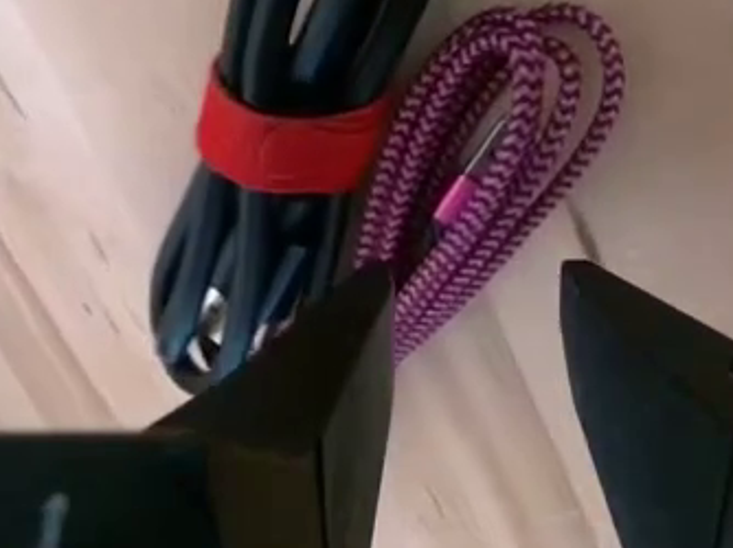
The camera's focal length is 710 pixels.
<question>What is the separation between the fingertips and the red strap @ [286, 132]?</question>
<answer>Approx. 3.9cm</answer>
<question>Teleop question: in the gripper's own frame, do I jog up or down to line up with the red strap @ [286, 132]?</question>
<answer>Up</answer>
